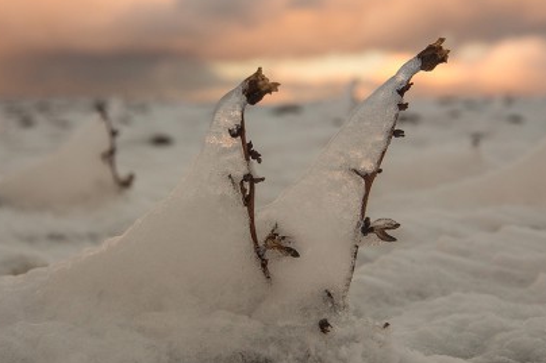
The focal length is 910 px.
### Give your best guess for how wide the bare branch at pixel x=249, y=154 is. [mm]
18 millimetres

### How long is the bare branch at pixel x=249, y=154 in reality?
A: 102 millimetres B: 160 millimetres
A

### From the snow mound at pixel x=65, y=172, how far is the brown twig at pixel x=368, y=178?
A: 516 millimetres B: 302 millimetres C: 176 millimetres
A

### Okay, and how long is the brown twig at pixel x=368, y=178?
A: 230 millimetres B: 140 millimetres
B

